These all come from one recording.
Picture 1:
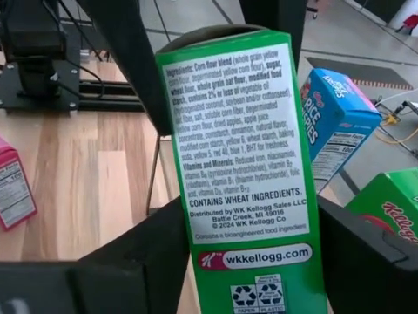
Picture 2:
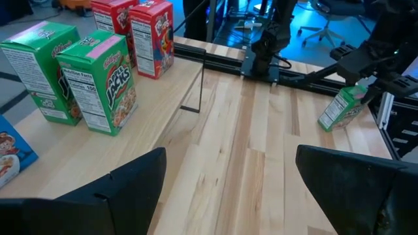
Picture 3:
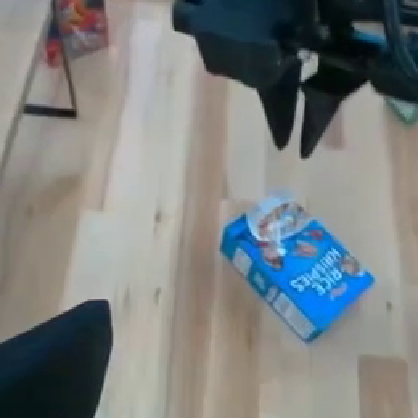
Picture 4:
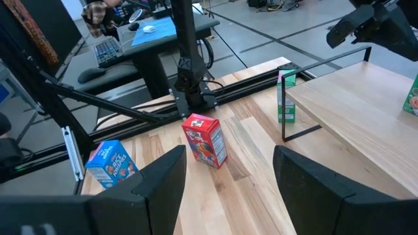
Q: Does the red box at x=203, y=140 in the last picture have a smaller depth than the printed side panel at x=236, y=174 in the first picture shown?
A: No.
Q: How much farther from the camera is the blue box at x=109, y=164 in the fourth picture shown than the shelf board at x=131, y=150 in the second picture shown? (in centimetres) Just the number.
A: 14.7
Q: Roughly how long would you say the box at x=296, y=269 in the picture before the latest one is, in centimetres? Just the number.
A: 12.2
